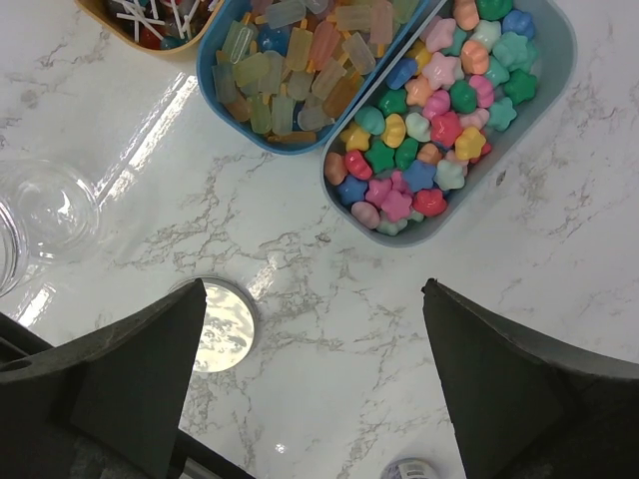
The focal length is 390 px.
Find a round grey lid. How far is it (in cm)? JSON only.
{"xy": [222, 323], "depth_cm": 32.6}
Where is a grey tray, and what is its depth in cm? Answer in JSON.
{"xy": [559, 70], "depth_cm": 26.4}
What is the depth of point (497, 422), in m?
0.09
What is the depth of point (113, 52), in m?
0.28
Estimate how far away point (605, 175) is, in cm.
31.5
